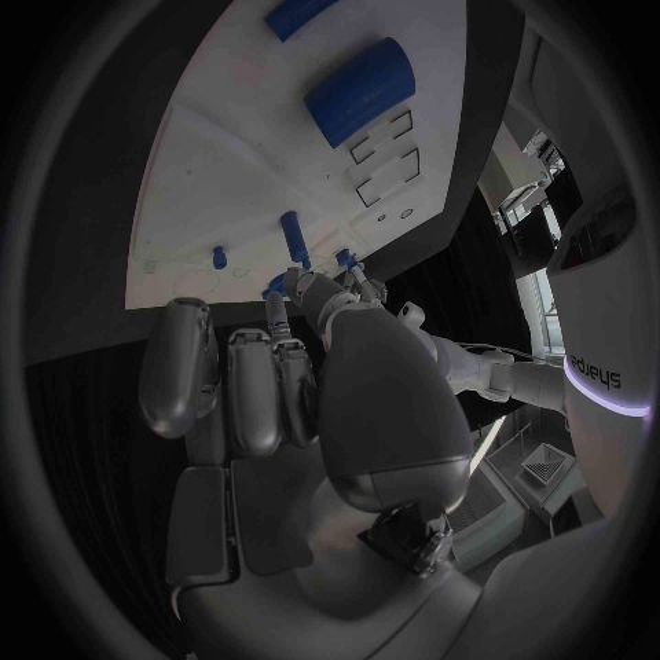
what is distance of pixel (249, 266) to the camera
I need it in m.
~0.214 m.

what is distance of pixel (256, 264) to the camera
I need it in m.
~0.219 m.

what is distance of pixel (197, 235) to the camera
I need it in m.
~0.126 m.

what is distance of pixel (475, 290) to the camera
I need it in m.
~1.164 m.

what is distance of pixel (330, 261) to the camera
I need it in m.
~0.328 m.

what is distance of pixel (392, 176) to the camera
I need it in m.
~0.152 m.

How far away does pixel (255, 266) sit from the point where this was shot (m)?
~0.222 m.

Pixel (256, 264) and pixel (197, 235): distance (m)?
~0.095 m.

